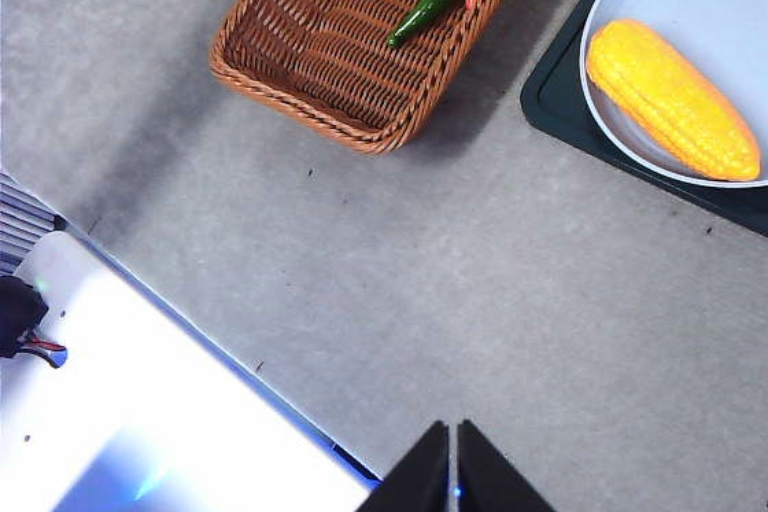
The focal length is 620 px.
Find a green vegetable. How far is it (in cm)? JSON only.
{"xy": [436, 4], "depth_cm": 46.4}
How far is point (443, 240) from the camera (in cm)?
44.7
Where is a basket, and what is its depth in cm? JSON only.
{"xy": [299, 45], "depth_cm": 51.9}
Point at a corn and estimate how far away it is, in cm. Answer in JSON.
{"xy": [638, 69], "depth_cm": 38.1}
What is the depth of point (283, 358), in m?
0.46
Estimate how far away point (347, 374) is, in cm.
44.1
